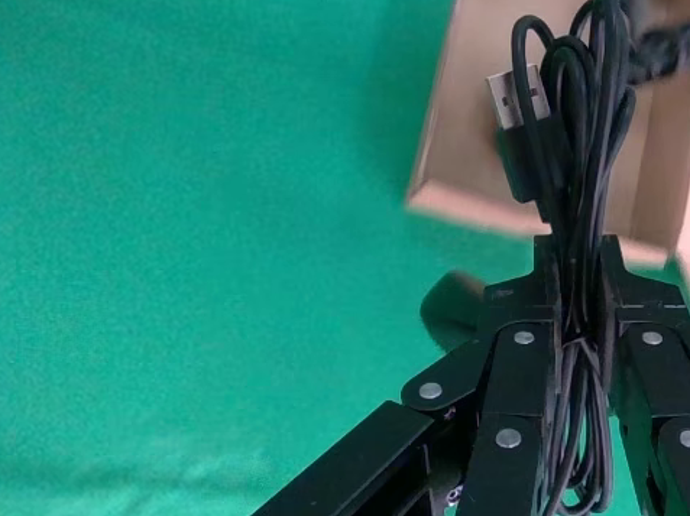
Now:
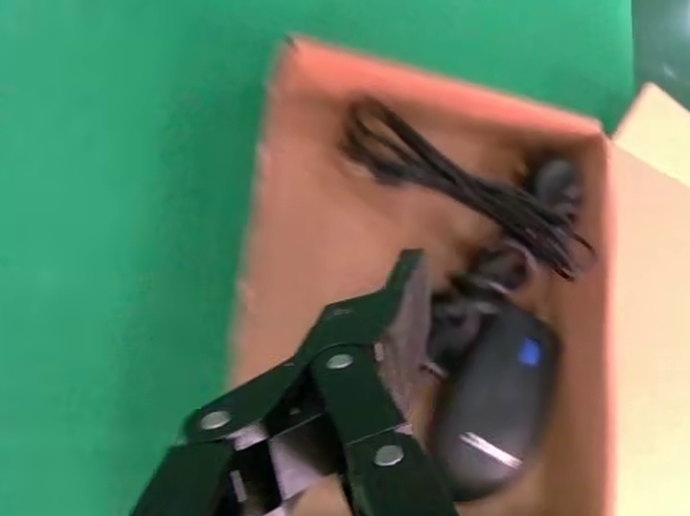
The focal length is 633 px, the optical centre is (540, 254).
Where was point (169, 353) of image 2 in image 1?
[396, 59]
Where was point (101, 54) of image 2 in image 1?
out of view
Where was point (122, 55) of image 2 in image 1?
out of view
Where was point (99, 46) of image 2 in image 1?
out of view
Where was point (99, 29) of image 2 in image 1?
out of view
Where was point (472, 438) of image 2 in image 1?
hidden
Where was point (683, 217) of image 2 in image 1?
out of view
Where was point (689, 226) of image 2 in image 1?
out of view
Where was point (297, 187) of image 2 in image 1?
out of view
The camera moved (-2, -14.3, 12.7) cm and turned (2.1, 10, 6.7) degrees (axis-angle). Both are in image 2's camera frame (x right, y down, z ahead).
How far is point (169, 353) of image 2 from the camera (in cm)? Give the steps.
In image 1: (396, 59)
Lens distortion: small
With the camera's turn undone = (396, 59) rotated by (-2.1, -10, -6.7) degrees = (254, 99)
Shift in y = 99 - 353 = -254 px
Pixels from centre = 99 - 254 = -155 px
Depth = (focal length * move down - pixels from centre * move ahead) / shift = (633 * (-14.3) - (-155) * 12.7) / (-254) = (-9051.9 - (-1968.5)) / (-254) = -7083.4 / (-254) = 27.9 cm
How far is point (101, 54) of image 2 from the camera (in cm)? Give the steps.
In image 1: out of view, so can't triangulate
Depth ~ 27.9 cm
